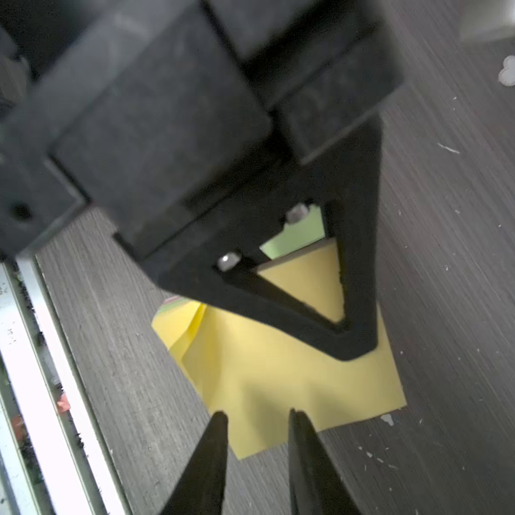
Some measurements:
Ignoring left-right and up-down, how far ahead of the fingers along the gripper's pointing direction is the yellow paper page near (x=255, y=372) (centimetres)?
For the fingertips to be even with the yellow paper page near (x=255, y=372), the arm must advance 1.9 centimetres.
